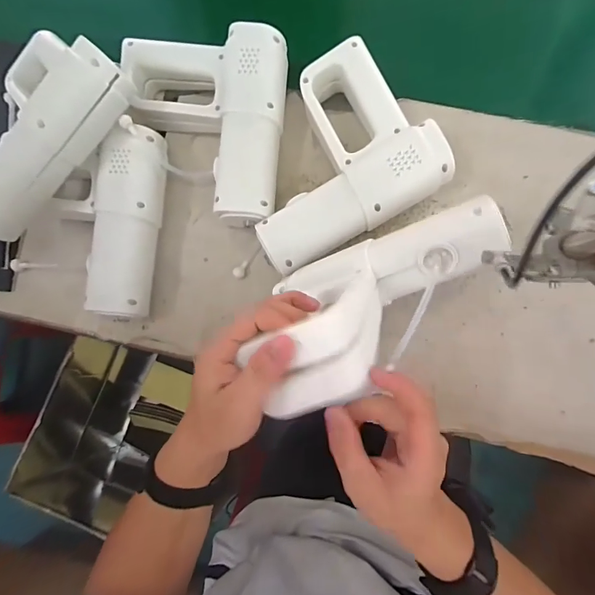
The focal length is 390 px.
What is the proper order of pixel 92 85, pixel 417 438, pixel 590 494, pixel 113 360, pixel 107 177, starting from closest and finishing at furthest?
pixel 417 438 → pixel 92 85 → pixel 107 177 → pixel 590 494 → pixel 113 360

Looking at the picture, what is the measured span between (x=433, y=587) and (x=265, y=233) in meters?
0.337

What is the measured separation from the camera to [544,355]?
0.411 meters

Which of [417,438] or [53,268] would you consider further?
[53,268]

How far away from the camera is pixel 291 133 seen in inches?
18.29

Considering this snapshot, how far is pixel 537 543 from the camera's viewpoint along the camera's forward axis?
32.39 inches

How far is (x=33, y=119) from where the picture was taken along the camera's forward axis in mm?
367

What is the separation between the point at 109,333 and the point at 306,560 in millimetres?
336

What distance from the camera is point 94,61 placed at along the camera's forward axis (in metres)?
0.370

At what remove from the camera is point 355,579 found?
434 mm

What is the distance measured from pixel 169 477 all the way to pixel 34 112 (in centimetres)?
35.2

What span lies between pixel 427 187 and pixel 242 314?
0.240 meters

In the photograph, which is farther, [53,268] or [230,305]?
[53,268]

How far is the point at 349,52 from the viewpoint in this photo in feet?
1.357

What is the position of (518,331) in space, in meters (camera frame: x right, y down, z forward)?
(0.236, 0.036, 0.418)

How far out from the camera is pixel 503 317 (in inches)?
16.55

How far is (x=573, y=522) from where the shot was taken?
776mm

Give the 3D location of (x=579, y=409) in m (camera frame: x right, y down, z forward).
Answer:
(0.286, 0.114, 0.397)

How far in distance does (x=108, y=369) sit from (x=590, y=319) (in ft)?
3.304

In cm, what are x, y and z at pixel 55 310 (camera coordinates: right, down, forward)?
(-30.5, 1.6, 49.2)

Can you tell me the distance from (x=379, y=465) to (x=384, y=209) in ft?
0.802

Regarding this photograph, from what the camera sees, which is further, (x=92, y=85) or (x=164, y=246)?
(x=164, y=246)

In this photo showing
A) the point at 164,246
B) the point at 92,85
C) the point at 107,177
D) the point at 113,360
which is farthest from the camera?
the point at 113,360
